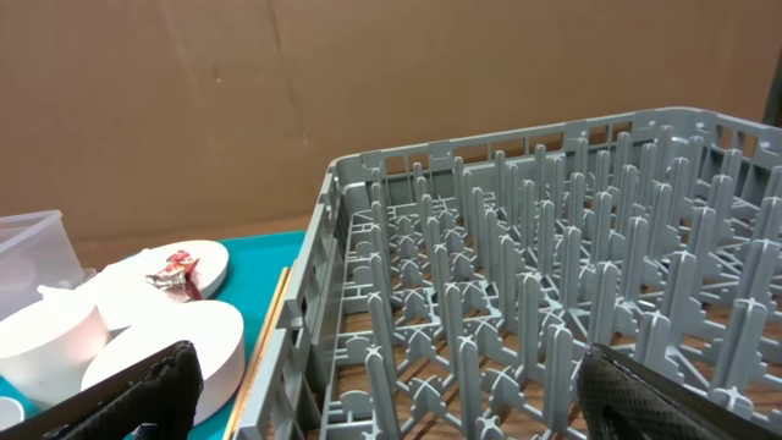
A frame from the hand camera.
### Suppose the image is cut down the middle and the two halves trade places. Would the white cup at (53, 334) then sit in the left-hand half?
No.

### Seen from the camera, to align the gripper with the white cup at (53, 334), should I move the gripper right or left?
Left.

